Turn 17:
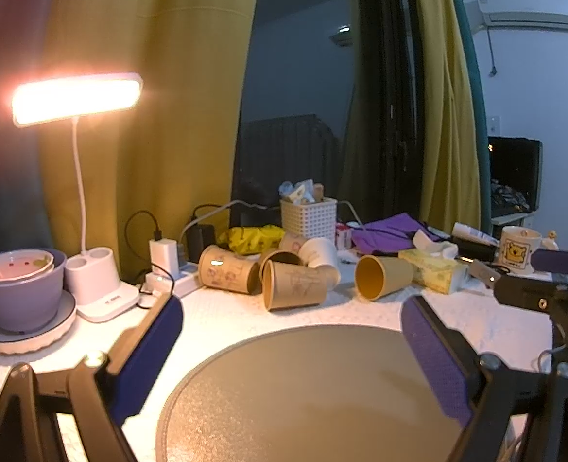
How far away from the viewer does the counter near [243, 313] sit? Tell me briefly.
The depth is 41.3 centimetres.
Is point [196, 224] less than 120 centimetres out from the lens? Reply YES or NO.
YES
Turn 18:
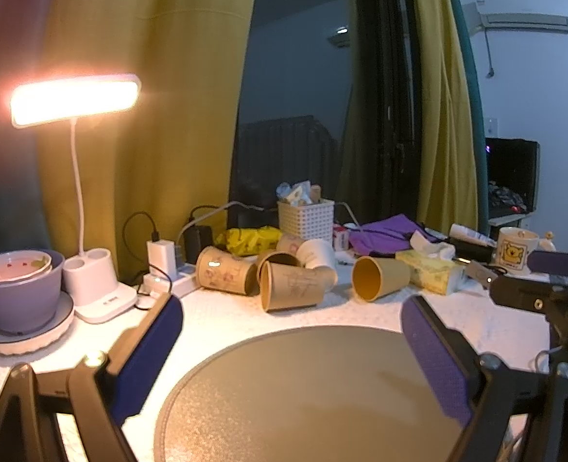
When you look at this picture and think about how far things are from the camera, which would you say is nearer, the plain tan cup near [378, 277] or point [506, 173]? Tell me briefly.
The plain tan cup near [378, 277] is the nearer one.
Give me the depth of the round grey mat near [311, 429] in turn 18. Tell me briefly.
The depth is 20.6 centimetres.
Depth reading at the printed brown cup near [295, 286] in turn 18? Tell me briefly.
Around 40.3 centimetres.
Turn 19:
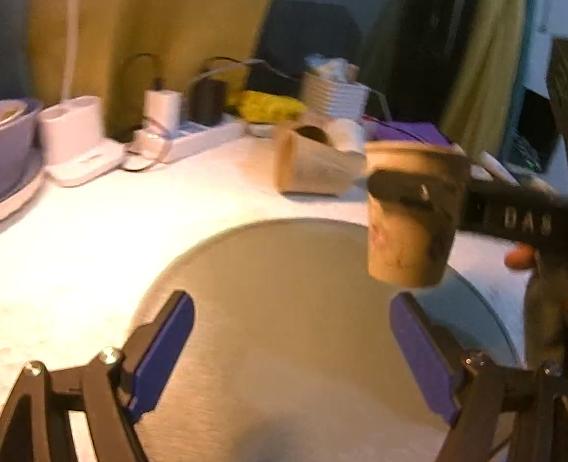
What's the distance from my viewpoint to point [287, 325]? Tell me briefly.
Roughly 19.5 centimetres.
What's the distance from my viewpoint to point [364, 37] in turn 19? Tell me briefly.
About 93.6 centimetres from the camera.
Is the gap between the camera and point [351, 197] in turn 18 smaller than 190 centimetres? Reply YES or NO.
YES
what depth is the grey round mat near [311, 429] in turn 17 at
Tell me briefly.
I'd estimate 20.5 centimetres.
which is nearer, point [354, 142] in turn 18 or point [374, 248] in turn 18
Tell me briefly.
Pretty sure it's point [374, 248] in turn 18.
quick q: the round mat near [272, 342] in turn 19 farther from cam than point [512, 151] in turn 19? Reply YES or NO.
NO
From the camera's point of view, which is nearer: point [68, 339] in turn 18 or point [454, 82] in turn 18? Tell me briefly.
Point [68, 339] in turn 18 is closer.
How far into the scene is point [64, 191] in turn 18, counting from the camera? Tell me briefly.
Close to 34.5 centimetres.
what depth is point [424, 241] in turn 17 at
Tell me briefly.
Maybe 48.6 centimetres.
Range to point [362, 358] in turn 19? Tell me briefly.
Depth: 18.1 centimetres.
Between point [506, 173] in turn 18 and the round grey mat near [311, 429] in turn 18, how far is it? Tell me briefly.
About 190.6 centimetres apart.
